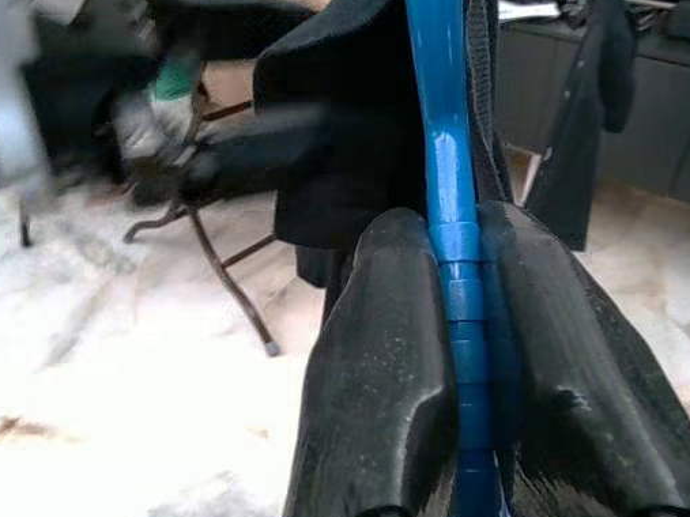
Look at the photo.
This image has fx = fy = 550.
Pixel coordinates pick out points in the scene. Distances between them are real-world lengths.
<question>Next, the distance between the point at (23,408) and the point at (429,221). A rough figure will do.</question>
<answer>Approximately 1.28 metres</answer>
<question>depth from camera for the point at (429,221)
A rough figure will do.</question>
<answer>Approximately 0.09 metres</answer>
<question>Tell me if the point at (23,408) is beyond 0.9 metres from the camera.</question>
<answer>Yes</answer>
